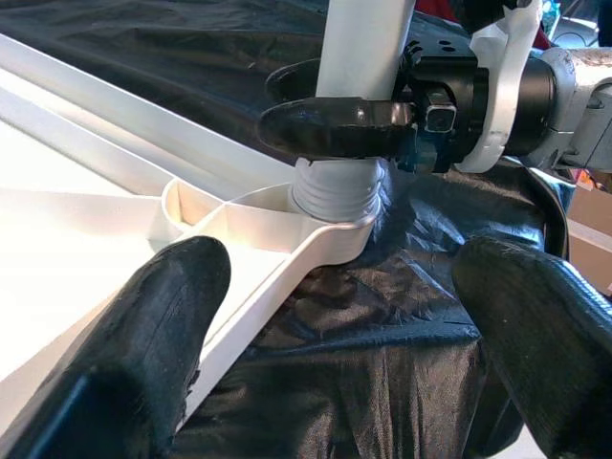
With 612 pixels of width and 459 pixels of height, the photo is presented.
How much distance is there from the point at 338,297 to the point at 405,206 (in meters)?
0.10

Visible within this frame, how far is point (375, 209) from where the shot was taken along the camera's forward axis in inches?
8.79

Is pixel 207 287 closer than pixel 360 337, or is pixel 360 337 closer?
pixel 207 287

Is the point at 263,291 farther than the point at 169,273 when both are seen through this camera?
Yes

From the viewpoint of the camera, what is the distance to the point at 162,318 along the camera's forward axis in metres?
0.07

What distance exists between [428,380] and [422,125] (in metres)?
0.11

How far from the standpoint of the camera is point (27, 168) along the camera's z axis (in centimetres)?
24.1

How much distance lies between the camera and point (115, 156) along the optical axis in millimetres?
235

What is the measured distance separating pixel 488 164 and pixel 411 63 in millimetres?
56

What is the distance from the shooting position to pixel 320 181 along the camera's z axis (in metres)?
0.20

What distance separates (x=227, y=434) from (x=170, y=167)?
0.559ft

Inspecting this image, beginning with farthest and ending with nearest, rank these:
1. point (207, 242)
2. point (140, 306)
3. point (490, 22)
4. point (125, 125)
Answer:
point (125, 125) > point (490, 22) > point (207, 242) > point (140, 306)

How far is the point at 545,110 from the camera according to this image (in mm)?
175

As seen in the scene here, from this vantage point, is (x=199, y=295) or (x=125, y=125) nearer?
(x=199, y=295)

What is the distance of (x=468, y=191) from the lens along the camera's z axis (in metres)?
0.30

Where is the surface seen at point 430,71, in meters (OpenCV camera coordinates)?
(0.052, -0.067, 0.164)

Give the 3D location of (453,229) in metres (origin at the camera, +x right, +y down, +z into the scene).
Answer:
(0.099, 0.000, 0.265)

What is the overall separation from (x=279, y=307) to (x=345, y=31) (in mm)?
128

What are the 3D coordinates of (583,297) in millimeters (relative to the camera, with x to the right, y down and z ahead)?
(47, 12, 67)

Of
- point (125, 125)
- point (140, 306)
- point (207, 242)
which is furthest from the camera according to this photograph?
point (125, 125)

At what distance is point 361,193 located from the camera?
201mm

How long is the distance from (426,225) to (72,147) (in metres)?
0.24

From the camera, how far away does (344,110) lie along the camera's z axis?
161mm
